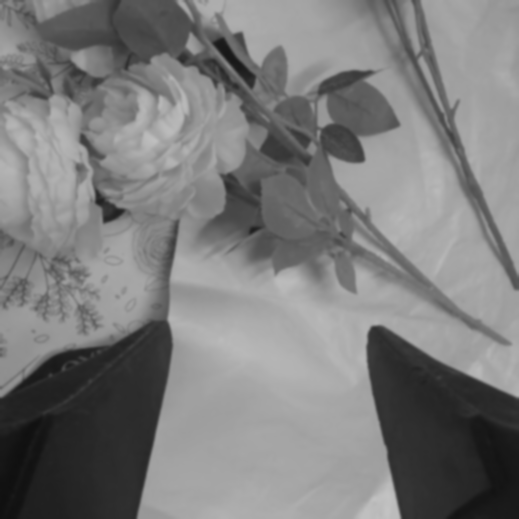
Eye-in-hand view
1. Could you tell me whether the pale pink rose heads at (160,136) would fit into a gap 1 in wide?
No.
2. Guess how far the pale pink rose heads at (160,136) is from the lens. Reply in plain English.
The distance between the lens and the pale pink rose heads at (160,136) is 7.0 in.
